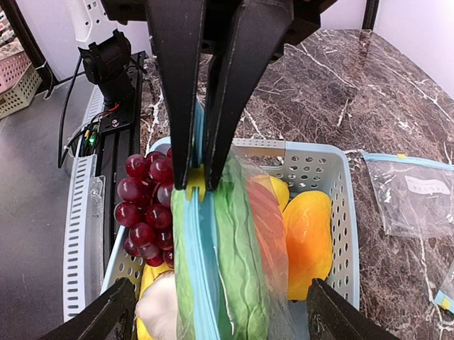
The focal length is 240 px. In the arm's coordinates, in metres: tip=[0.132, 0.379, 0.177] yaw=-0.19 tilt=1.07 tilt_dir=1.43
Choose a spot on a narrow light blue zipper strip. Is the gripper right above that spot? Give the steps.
Narrow light blue zipper strip: pixel (367, 156)
Where the gripper would land: (221, 293)
Offset right in the picture ≈ 0.203 m
Offset up in the picture ≈ 0.188 m
Picture right, in the arm's axes = (cos(yaw), sin(yaw)) = (cos(-0.19), sin(-0.19)) = (0.982, -0.189)
Picture up, in the arm's axes = (-sin(yaw), cos(yaw)) = (0.189, 0.982)
Move = offset right × picture right + offset up × picture up = 0.203 × (0.982, -0.189) + 0.188 × (0.189, 0.982) = (0.235, 0.146) m
New position = tip + move = (0.132, 0.379) + (0.235, 0.146) = (0.367, 0.525) m
Distance to move = √(0.235² + 0.146²) = 0.277 m
Lined up (within 0.02 m)? 0.277 ≥ 0.02, so no
